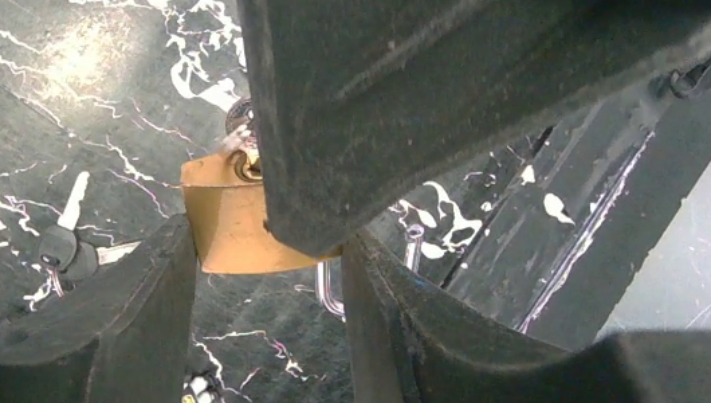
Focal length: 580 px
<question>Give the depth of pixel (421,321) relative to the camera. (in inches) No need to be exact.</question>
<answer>3</answer>
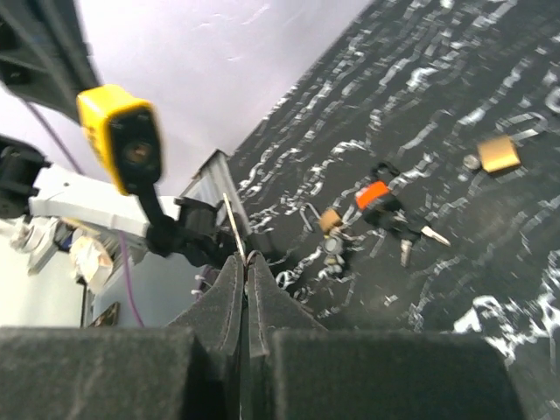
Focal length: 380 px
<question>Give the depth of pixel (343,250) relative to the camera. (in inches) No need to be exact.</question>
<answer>20</answer>
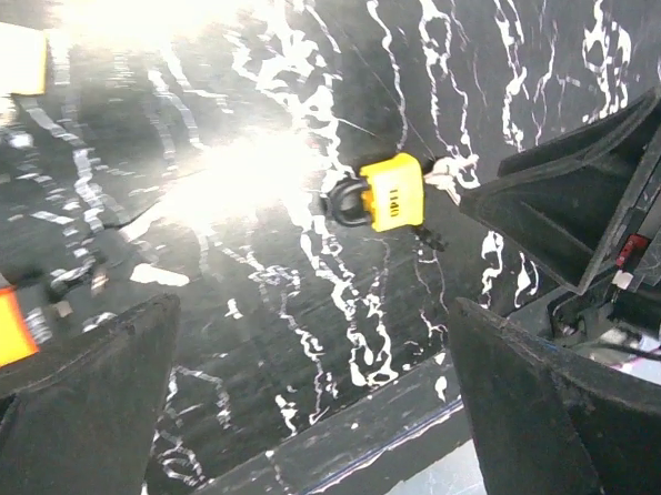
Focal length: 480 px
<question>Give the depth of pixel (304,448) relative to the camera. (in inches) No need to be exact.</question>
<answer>16</answer>
